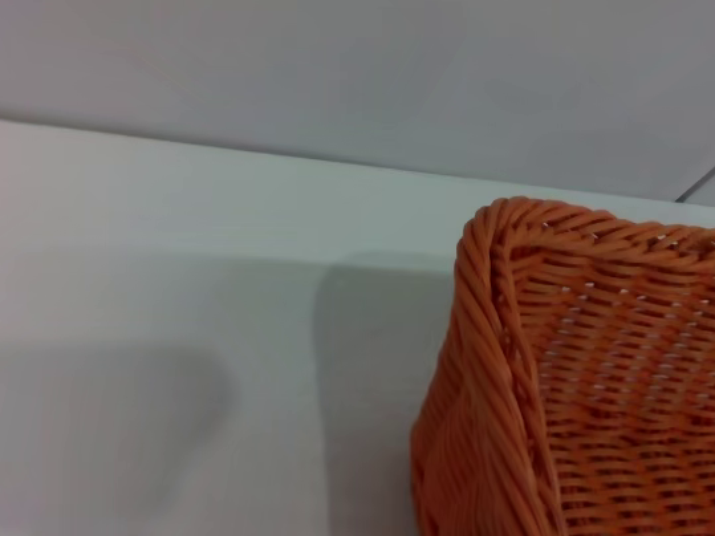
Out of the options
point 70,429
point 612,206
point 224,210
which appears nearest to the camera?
point 70,429

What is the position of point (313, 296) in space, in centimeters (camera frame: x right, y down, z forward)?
(-1.7, 1.1, 31.1)

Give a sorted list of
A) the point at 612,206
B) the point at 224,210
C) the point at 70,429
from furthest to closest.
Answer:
the point at 612,206
the point at 224,210
the point at 70,429

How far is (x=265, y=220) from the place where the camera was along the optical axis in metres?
0.323

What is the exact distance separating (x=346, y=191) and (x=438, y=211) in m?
0.043

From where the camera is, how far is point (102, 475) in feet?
0.819

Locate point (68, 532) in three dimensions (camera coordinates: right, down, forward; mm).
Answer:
(-84, 77, 238)

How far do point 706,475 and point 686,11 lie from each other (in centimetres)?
17.5

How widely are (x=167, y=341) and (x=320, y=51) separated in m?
0.117

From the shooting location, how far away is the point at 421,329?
321mm

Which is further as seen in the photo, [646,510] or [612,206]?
[612,206]

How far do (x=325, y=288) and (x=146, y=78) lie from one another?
0.333ft

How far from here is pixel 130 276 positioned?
11.40 inches

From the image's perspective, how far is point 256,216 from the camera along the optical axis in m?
0.322

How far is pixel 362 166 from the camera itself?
0.357 metres

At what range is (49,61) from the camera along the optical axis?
0.287 meters

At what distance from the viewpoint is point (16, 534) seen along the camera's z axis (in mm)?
233

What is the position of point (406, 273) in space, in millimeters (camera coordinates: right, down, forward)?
(20, 2, 333)

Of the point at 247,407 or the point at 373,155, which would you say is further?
the point at 373,155

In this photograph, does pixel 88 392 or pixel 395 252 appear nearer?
pixel 88 392

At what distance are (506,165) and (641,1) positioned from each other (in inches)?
3.88

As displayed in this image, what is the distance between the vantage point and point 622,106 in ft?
1.124

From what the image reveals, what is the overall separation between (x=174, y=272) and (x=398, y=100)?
0.111 metres
